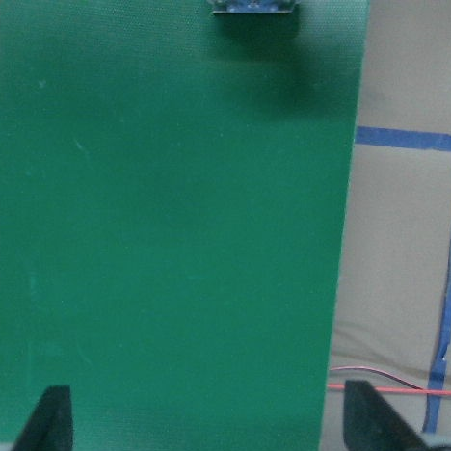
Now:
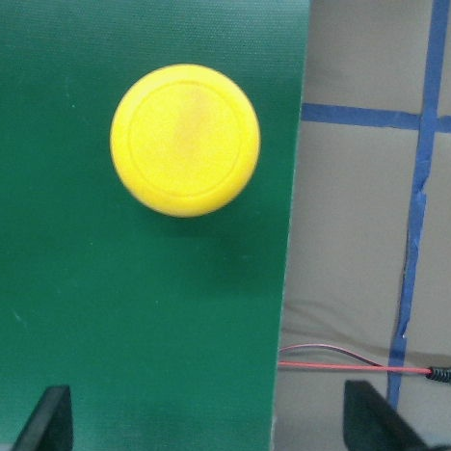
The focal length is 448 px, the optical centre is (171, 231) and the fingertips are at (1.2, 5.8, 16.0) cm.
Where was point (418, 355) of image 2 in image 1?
out of view
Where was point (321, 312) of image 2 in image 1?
[360, 334]
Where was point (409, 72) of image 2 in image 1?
out of view
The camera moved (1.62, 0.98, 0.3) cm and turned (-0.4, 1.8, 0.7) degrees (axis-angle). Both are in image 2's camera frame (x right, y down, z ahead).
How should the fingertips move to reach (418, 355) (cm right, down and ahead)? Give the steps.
Same point in image 1: out of view, so can't triangulate
Estimated depth ≈ 28.1 cm
Right of the camera = (x - centre x) * depth / focal length = (418 - 171) * 28.1 / 448 = 15.5 cm
Down from the camera = (y - centre y) * depth / focal length = (355 - 231) * 28.1 / 448 = 7.8 cm
From the fingertips = (right, down, depth) - fingertips = (15.5, 7.8, 28.1) - (1.2, 5.8, 16.0) = (14.3, 2.0, 12.1) cm
Would the fingertips close on that exact spot? no
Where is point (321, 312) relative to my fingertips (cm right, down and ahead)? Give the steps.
Same point in image 1: (360, 334)
Lens distortion: small
With the camera's turn undone = (360, 334) rotated by (0.4, -1.8, -0.7) degrees = (345, 327)
Disparity in x = 345 - 321 = 24 px
Pixels from centre = 345 - 171 = 174 px
Depth = (focal length * move right - pixels from centre * move ahead) / disparity = (448 * 1.62 - 174 * 0.3) / 24 = (725.76 - 52.2) / 24 = 673.56 / 24 = 28.1 cm
Right of the camera = (x - centre x) * depth / focal length = (321 - 171) * 28.1 / 448 = 9.4 cm
Down from the camera = (y - centre y) * depth / focal length = (312 - 231) * 28.1 / 448 = 5.1 cm
From the fingertips = (right, down, depth) - fingertips = (9.4, 5.1, 28.1) - (1.2, 5.8, 16.0) = (8.2, -0.7, 12.1) cm
Would the fingertips close on that exact spot? no
